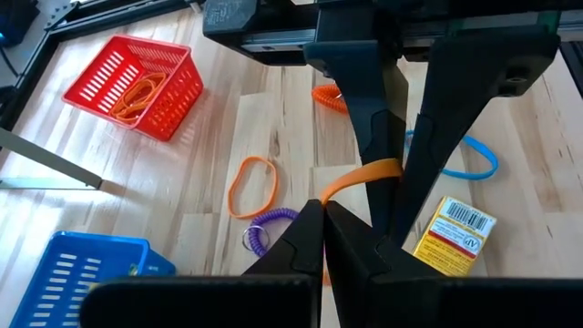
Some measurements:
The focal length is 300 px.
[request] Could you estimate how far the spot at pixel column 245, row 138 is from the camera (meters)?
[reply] 0.321m.
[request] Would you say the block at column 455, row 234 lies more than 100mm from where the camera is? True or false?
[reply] True.
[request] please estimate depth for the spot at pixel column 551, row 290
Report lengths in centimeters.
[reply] 3.5cm.
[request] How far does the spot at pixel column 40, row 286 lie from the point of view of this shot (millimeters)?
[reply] 254mm.
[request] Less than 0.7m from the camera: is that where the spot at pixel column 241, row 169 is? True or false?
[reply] True.
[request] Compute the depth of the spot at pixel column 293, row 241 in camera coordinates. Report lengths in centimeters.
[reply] 7.3cm.
